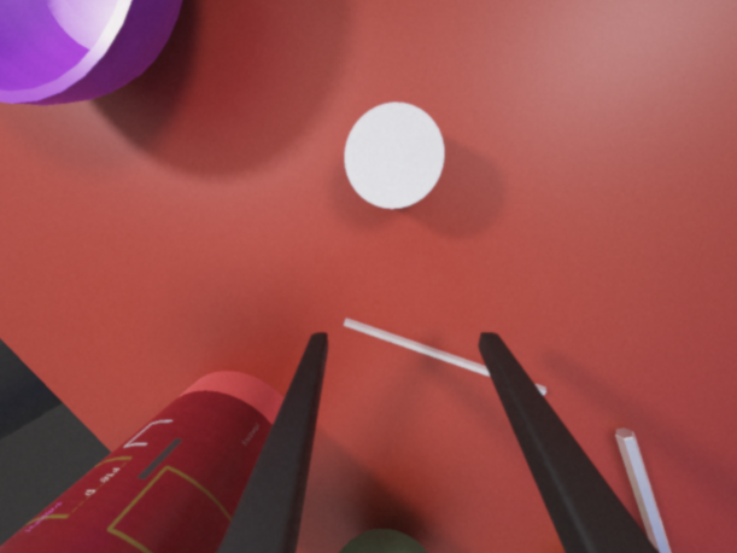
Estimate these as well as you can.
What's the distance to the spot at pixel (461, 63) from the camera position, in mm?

99 millimetres

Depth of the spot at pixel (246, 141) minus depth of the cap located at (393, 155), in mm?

27 millimetres

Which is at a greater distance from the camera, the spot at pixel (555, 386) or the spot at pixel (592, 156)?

The spot at pixel (555, 386)

